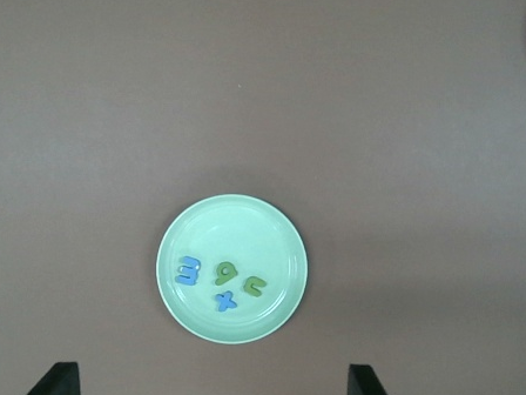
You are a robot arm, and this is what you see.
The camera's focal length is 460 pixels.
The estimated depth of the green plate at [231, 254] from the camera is 62.3 cm.
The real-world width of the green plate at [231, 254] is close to 20.0 cm.
